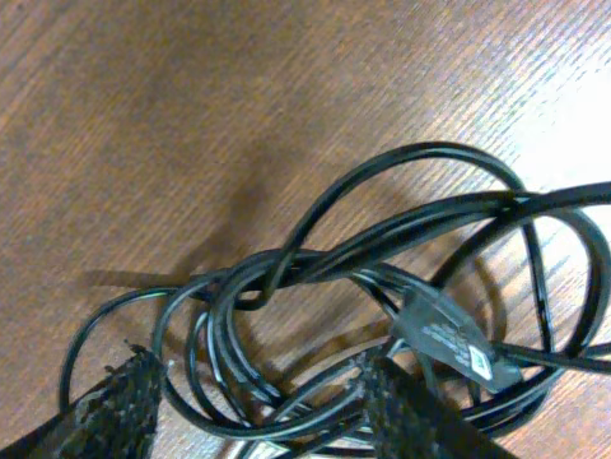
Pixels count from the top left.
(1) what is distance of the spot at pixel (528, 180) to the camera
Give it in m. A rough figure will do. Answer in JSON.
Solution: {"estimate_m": 0.14}
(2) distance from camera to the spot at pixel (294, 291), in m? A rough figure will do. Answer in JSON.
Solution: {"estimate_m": 0.14}
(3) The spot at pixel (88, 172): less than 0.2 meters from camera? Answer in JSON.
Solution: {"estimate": true}
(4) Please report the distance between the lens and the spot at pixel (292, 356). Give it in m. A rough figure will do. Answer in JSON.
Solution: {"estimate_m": 0.15}
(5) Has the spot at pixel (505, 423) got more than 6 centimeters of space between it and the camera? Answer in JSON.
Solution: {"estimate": true}
